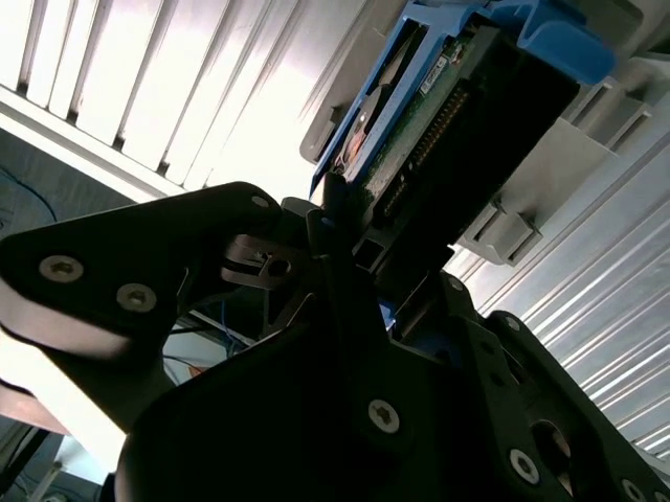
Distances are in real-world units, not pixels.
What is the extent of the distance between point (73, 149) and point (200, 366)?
1.28 m

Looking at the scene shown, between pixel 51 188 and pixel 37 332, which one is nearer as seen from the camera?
pixel 37 332

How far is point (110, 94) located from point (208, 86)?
81mm

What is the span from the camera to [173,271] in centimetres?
8.2

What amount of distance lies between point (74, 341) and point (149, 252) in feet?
0.07

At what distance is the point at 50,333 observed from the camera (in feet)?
0.22

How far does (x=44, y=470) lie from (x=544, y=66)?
2.59 meters

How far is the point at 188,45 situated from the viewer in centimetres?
30.0

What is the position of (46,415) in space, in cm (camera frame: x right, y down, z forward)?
(-5.8, 3.4, 8.3)

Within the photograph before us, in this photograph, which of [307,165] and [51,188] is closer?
[307,165]

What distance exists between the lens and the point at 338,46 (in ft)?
0.96

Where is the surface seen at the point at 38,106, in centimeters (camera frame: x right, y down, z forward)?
(-23.9, -11.6, 33.1)

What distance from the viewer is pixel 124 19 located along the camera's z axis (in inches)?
11.59

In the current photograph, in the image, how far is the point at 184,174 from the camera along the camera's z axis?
1.156 feet

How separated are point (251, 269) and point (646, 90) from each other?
1.044ft

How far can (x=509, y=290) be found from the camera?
0.39 m

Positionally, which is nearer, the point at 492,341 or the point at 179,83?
the point at 492,341

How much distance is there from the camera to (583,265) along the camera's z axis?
0.37 m

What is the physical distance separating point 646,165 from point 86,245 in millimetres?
383

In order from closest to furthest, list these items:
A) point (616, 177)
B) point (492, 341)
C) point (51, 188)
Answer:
1. point (492, 341)
2. point (616, 177)
3. point (51, 188)

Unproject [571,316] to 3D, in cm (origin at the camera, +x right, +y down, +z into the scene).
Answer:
(22.9, 6.5, 39.8)

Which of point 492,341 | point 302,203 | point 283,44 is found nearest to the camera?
point 492,341

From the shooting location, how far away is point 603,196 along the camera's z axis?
1.096 feet
